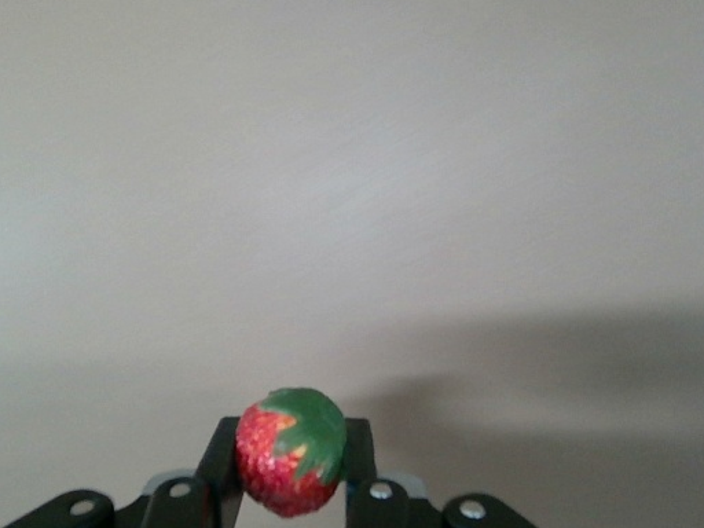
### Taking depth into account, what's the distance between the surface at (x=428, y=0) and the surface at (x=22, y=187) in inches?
8.5 inches

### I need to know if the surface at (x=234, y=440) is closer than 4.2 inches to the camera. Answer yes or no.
no

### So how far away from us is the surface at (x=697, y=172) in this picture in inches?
7.6 inches

